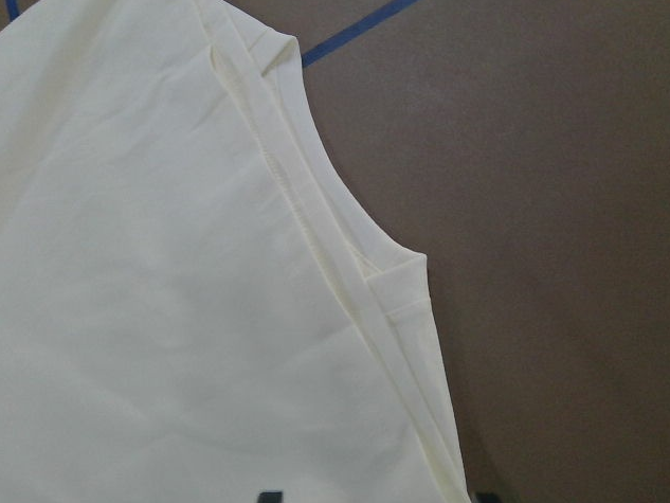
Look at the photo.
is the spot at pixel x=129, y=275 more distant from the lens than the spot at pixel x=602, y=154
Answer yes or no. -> yes
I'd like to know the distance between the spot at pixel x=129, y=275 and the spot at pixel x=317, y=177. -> 128mm
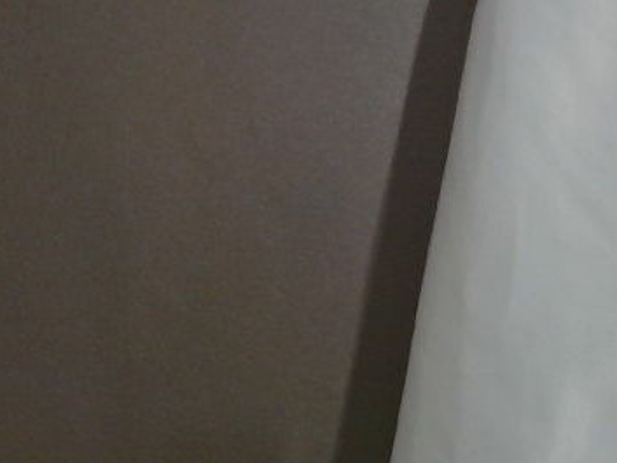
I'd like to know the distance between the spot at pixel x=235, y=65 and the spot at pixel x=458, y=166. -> 51mm
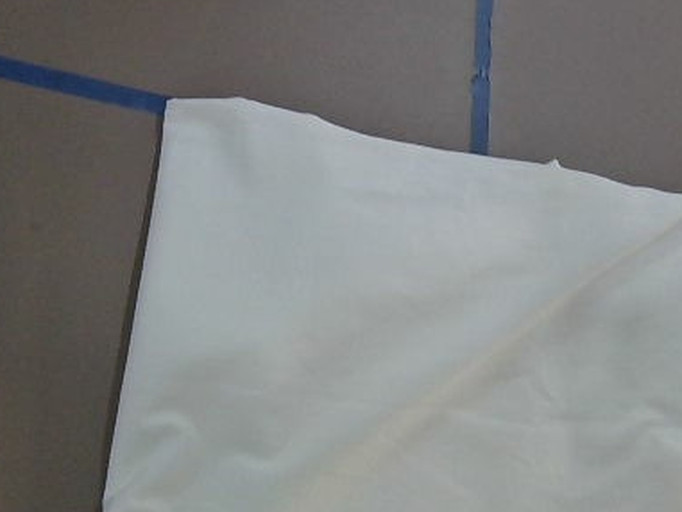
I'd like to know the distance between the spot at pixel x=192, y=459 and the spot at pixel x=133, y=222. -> 105mm
